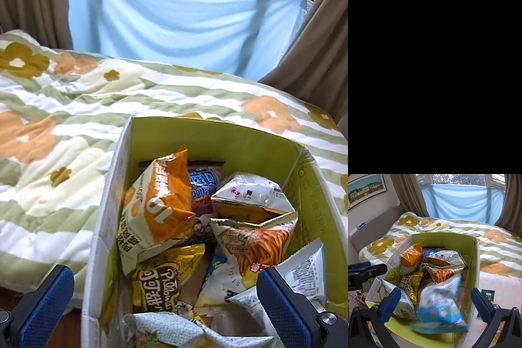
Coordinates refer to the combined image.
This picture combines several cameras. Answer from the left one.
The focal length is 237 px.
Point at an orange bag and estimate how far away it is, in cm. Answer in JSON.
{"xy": [162, 199], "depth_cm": 19.8}
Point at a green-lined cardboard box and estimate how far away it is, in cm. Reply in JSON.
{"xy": [216, 134], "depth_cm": 28.9}
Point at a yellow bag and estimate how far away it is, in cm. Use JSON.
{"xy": [162, 283], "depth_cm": 22.0}
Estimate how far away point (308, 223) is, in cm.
27.0
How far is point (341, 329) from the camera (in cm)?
5.7
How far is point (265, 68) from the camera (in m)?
1.216
